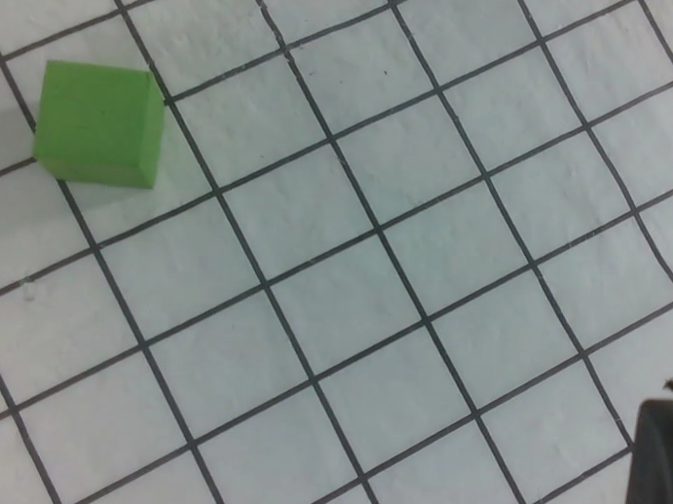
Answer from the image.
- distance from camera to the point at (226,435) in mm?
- 321 mm
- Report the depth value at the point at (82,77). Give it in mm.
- 303 mm
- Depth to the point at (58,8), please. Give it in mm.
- 345 mm
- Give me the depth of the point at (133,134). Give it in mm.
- 301 mm
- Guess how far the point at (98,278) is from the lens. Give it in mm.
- 328 mm
